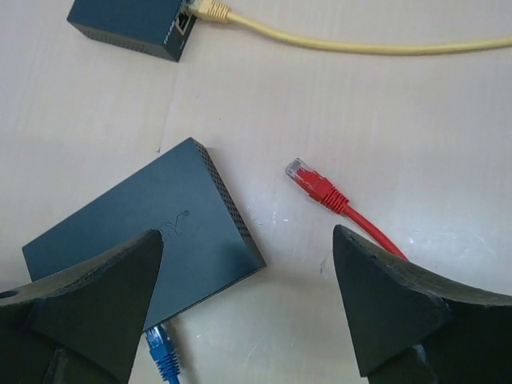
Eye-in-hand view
Input: A curtain drawn across the picture starting from the right side would cover which first, the red plug seen at [315, 184] or the blue plug seen at [161, 344]?
Output: the red plug
Input: If you crop this photo from the top edge downward, is the blue plug seen at [161, 344] the last of the two to be cut away, compared with the red plug seen at [315, 184]?
Output: yes
Input: If you slide a card upward over the picture from the bottom, which of the blue plug seen at [161, 344] or the red plug seen at [315, 184] disappears later?
Output: the red plug
Input: Always grabbing the rightmost remaining item in view, which of the blue plug seen at [161, 344] or the red plug seen at [315, 184] gets picked second?
Output: the blue plug
